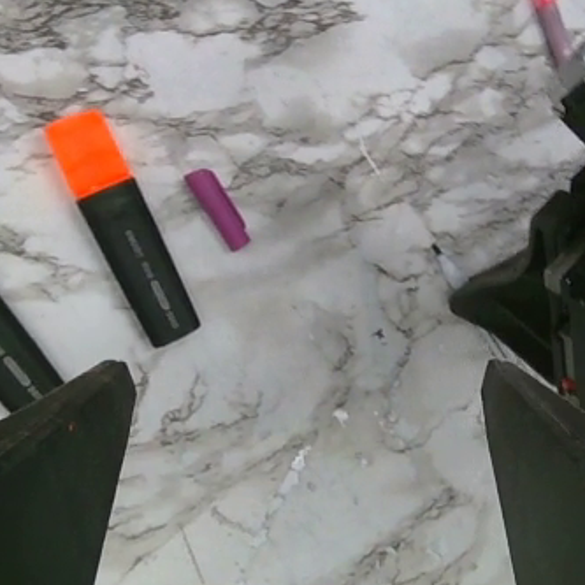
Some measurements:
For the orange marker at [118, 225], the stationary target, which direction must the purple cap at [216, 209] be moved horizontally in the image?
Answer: left
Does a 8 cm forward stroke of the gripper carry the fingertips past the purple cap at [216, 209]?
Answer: no
